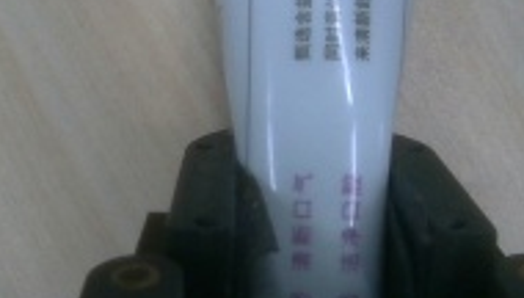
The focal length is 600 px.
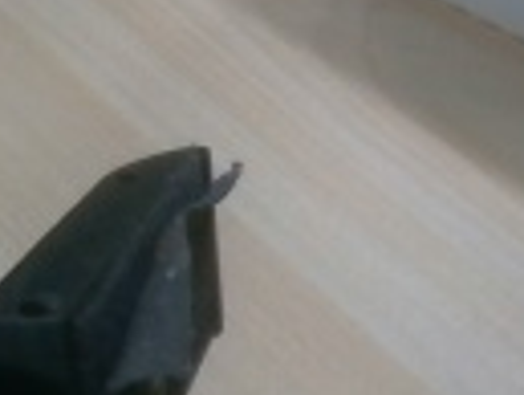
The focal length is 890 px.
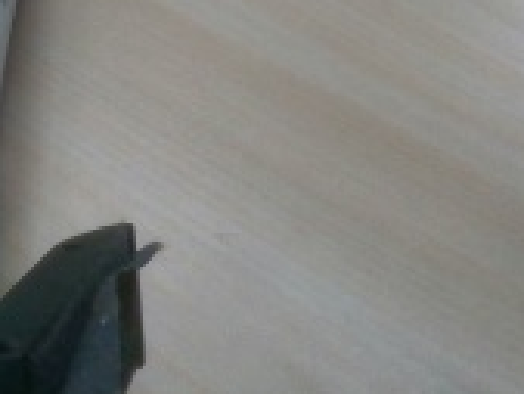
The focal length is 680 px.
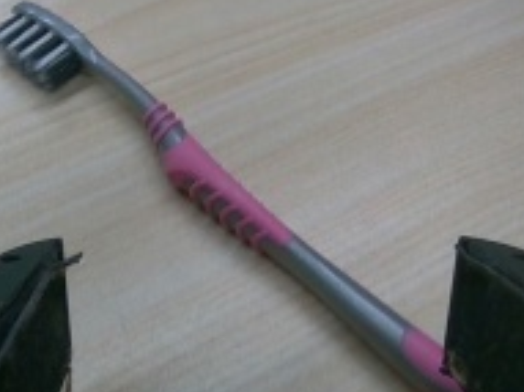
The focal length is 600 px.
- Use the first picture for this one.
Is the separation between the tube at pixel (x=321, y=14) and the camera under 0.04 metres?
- no
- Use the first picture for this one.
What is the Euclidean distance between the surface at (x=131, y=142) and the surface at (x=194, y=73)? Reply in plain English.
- Roughly 0.019 metres.
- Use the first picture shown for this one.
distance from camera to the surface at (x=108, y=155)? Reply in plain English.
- That's 0.119 metres.
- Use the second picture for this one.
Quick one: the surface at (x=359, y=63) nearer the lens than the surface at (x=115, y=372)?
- no
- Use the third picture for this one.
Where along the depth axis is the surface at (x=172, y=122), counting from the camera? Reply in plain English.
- 0.170 metres or so.
